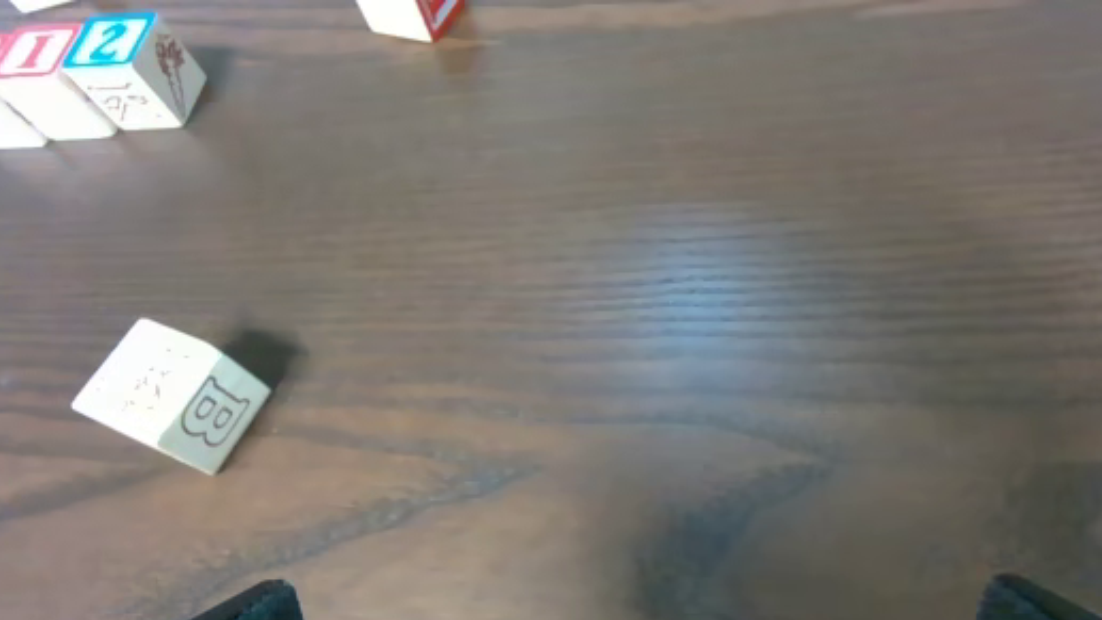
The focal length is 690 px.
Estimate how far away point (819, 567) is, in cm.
17.5
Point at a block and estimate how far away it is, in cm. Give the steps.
Position in the image: (169, 393)
Edge pixels: (149, 444), (198, 340)
Size in the image = sqrt((198 - 149)^2 + (444 - 340)^2) = 115 px
Actual size ≈ 3.0 cm
Depth = focal length * actual size / size in the image = 690 * 3.0 / 115 = 18.0 cm
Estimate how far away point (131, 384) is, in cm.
18.7
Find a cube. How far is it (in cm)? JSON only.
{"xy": [26, 77], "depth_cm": 25.4}
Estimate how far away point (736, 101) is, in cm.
24.9
